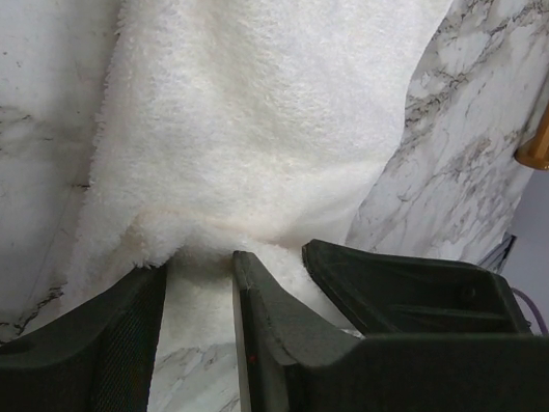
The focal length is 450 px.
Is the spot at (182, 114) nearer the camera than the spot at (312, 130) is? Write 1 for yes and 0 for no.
1

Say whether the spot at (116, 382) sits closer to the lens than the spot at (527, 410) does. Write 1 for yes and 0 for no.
0

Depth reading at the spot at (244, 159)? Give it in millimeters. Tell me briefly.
The distance from the camera to the spot at (244, 159) is 151 mm.

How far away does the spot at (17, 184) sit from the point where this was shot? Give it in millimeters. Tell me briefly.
The spot at (17, 184) appears at a camera distance of 105 mm.

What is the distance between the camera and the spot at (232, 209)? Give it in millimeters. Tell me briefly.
The spot at (232, 209) has a depth from the camera of 157 mm.

